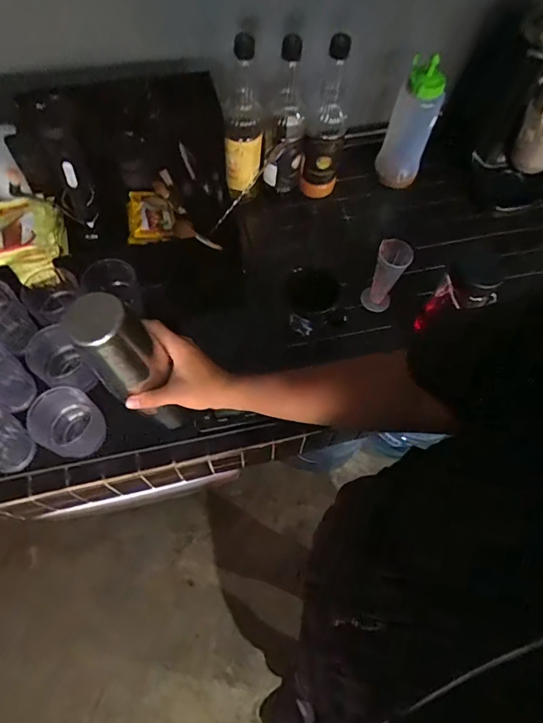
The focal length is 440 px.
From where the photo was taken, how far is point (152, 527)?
1471mm

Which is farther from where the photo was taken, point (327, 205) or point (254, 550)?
point (254, 550)

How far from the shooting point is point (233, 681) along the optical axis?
1266 millimetres

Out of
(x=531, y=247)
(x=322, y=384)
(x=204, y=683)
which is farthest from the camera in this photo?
(x=204, y=683)

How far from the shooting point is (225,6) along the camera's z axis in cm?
63.3

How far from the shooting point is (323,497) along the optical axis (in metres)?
1.55

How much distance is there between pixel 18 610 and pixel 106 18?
1.56m

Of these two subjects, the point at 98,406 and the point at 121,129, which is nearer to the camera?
the point at 98,406

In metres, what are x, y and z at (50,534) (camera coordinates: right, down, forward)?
(-0.700, 0.548, 1.398)

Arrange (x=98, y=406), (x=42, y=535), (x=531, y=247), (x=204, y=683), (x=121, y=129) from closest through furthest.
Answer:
(x=98, y=406), (x=121, y=129), (x=531, y=247), (x=204, y=683), (x=42, y=535)

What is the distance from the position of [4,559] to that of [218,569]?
2.203ft

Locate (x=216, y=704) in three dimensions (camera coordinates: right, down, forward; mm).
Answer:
(-155, 963, 1242)

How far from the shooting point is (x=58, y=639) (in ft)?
4.26

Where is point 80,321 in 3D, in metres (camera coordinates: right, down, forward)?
(-0.216, -0.045, 0.499)

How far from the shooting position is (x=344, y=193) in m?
0.91

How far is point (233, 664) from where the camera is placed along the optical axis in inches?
50.57

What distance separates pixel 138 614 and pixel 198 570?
0.20m

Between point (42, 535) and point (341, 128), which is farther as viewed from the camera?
point (42, 535)

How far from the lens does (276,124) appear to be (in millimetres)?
783

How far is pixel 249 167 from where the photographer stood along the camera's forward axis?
817 mm

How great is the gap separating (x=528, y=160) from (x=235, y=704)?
1.51 metres

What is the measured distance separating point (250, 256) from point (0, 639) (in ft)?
4.60

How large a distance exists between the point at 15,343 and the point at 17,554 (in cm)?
103.4
